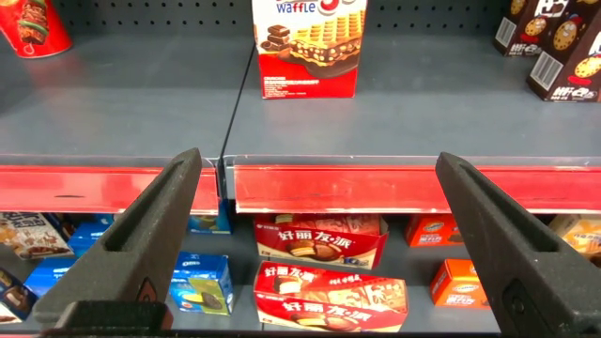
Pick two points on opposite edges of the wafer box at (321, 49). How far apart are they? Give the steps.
True size ≈ 10.3 cm
Edges: (257, 49), (361, 49)
Size in the image = 361 − 257 = 104 px
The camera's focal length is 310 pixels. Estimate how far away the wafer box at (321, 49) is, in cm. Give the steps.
Distance = focal length × true size ÷ size in the image = 310 × 10.3 ÷ 104 = 30.7 cm
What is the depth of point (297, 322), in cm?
52.7
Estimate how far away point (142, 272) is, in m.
0.074
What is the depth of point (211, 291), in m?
0.518
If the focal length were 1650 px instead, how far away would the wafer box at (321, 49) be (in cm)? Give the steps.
Distance = focal length × true size ÷ size in the image = 1650 × 10.3 ÷ 104 = 163.4 cm
